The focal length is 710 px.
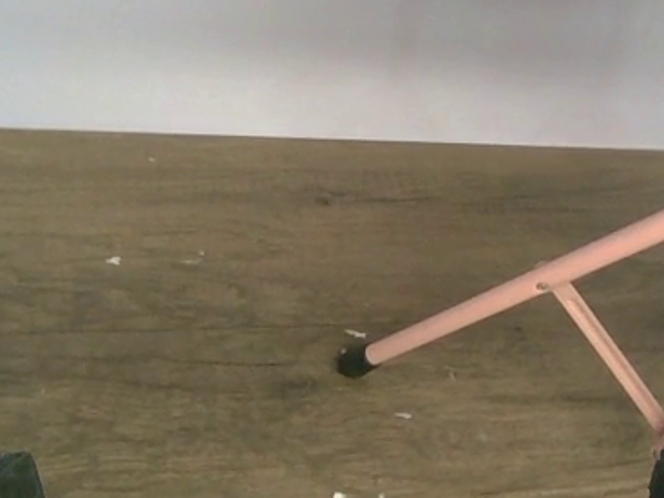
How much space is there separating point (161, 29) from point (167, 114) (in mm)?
82

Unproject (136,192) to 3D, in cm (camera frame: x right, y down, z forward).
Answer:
(-15.9, -4.6, 57.8)

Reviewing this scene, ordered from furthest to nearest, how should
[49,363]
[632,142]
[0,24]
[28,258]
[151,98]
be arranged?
[632,142]
[151,98]
[0,24]
[28,258]
[49,363]

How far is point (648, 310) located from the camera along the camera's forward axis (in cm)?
55.6

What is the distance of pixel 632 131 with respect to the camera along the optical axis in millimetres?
719

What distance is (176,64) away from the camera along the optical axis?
60.2 cm

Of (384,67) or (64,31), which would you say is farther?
(384,67)

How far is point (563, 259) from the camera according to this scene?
35.8 centimetres

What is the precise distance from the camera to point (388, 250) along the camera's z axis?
56.8cm

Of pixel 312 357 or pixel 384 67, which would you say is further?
pixel 384 67

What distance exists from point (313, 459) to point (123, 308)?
6.66 inches

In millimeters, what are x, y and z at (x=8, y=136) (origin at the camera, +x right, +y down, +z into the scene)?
(-279, -97, 610)

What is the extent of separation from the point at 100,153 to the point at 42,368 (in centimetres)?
22.8

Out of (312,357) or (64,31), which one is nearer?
(312,357)

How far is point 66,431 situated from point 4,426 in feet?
0.115

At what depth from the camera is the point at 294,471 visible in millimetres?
418

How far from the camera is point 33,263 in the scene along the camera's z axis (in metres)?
0.509

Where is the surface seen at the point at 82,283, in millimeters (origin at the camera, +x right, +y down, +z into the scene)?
(-176, 24, 501)

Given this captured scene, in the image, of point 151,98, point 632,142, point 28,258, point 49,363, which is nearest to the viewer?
point 49,363

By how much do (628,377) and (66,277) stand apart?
14.74 inches

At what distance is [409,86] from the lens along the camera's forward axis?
0.648 metres

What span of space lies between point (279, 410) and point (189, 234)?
171mm

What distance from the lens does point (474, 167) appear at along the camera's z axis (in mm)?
668
